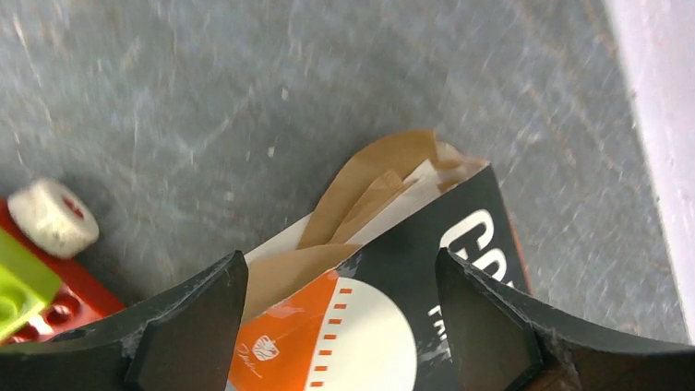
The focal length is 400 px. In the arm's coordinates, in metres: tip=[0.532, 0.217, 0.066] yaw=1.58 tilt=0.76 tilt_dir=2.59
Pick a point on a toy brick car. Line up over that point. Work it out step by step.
Toy brick car: pixel (29, 296)
Where the gripper would land: (340, 260)
Error right in the picture: about -0.097 m
Error up in the picture: about 0.003 m
Picture right, in the arm's axes = (cos(yaw), sin(yaw)) = (cos(1.58), sin(1.58)) = (-0.009, 1.000)
Picture up, in the arm's axes = (-sin(yaw), cos(yaw)) = (-1.000, -0.009)
Move = error right * picture right + error up * picture up = -0.097 * (-0.009, 1.000) + 0.003 * (-1.000, -0.009) = (-0.002, -0.097) m
Goal = tip + move = (0.532, 0.217) + (-0.002, -0.097) = (0.530, 0.120) m
Length of the move = sqrt((-0.002)^2 + (-0.097)^2) = 0.097 m
Lined up before the move (within 0.02 m)? 0.097 >= 0.02, so no
